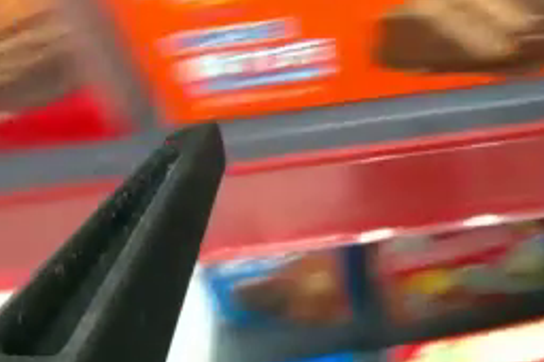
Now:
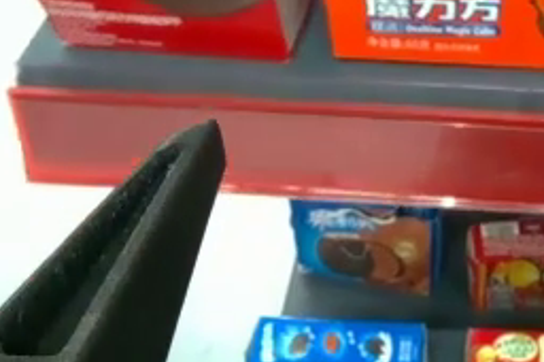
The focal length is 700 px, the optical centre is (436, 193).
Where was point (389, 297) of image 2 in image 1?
[311, 330]
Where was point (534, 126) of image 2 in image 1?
[386, 153]
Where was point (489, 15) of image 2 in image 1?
[318, 57]
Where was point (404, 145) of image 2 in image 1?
[264, 196]
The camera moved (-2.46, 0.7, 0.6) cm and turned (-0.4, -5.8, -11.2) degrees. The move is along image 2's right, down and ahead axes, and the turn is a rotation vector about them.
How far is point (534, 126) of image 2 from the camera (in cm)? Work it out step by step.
Same point in image 1: (386, 153)
Lens distortion: small
With the camera's turn undone = (386, 153) rotated by (0.4, 5.8, 11.2) degrees = (466, 146)
Shift in x = 466 - 534 = -68 px
Pixels from centre = 466 - 436 = 30 px
Depth = (focal length * move right - pixels from centre * move ahead) / shift = (700 * (-2.46) - 30 * 0.6) / (-68) = (-1722 - 18) / (-68) = -1740 / (-68) = 25.6 cm
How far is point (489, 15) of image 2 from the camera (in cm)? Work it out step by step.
Same point in image 1: (318, 57)
Lens distortion: small
With the camera's turn undone = (318, 57) rotated by (0.4, 5.8, 11.2) degrees = (418, 40)
Shift in x = 418 - 489 = -71 px
Pixels from centre = 418 - 436 = -18 px
Depth = (focal length * move right - pixels from centre * move ahead) / shift = (700 * (-2.46) - (-18) * 0.6) / (-71) = (-1722 - (-10.8)) / (-71) = -1711.2 / (-71) = 24.1 cm
